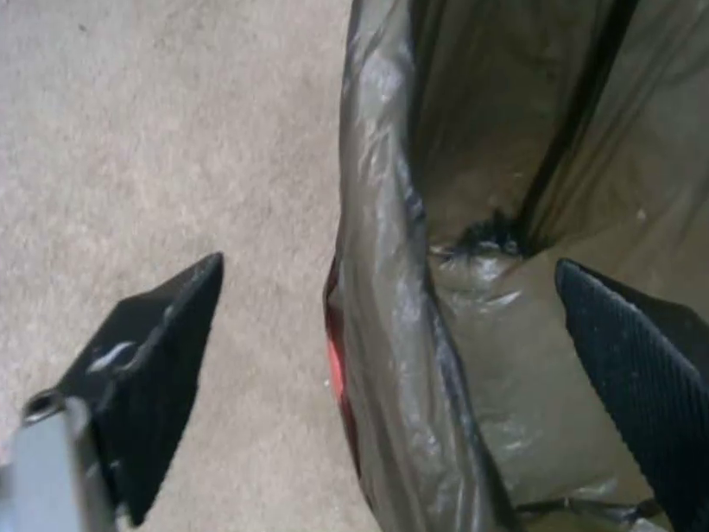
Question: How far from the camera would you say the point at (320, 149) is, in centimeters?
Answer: The depth is 34.7 centimeters.

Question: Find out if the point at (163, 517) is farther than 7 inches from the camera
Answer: Yep

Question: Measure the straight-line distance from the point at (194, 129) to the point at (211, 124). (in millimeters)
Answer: Just about 13 millimeters.

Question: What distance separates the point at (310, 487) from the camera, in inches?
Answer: Its depth is about 10.3 inches.

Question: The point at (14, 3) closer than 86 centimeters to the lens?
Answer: Yep

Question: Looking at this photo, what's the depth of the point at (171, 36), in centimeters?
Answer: The camera is 36.2 centimeters from the point at (171, 36).

